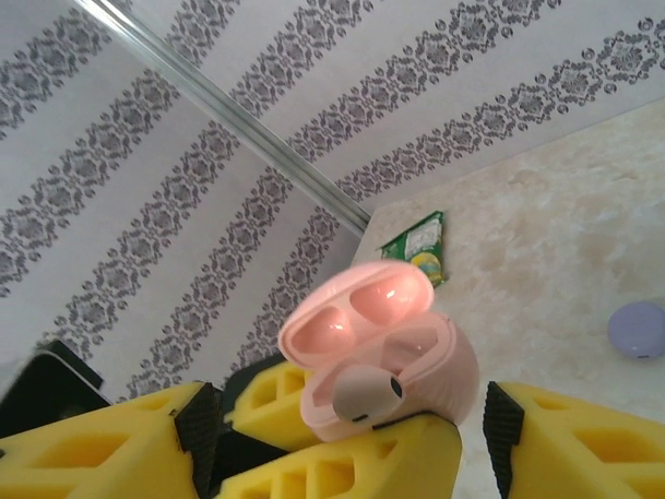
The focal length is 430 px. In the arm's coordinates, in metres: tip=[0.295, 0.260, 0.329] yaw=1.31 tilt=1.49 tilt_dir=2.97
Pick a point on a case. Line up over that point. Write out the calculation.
Case: at (426, 373)
Spot straight below the gripper: (369, 413)
Error right in the picture ≈ 0.010 m
Error up in the picture ≈ 0.011 m
Picture right, in the arm's axes = (cos(yaw), sin(yaw)) = (cos(1.31), sin(1.31)) = (0.258, 0.966)
Picture up, in the arm's axes = (-sin(yaw), cos(yaw)) = (-0.966, 0.258)
Move = error right * picture right + error up * picture up = 0.010 * (0.258, 0.966) + 0.011 * (-0.966, 0.258) = (-0.008, 0.012) m
Goal = tip + move = (0.295, 0.260) + (-0.008, 0.012) = (0.287, 0.272) m
Length of the move = sqrt((-0.008)^2 + 0.012^2) = 0.014 m
Already lined up (within 0.02 m)? 0.014 < 0.02, so yes
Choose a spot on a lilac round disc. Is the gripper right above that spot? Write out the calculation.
Lilac round disc: at (641, 330)
Spot straight below the gripper: (369, 413)
Error right in the picture ≈ 0.043 m
Error up in the picture ≈ 0.196 m
Picture right, in the arm's axes = (cos(yaw), sin(yaw)) = (cos(1.31), sin(1.31)) = (0.258, 0.966)
Picture up, in the arm's axes = (-sin(yaw), cos(yaw)) = (-0.966, 0.258)
Move = error right * picture right + error up * picture up = 0.043 * (0.258, 0.966) + 0.196 * (-0.966, 0.258) = (-0.178, 0.092) m
Goal = tip + move = (0.295, 0.260) + (-0.178, 0.092) = (0.117, 0.352) m
Length of the move = sqrt((-0.178)^2 + 0.092^2) = 0.200 m
Lined up (within 0.02 m)? 0.200 >= 0.02, so no
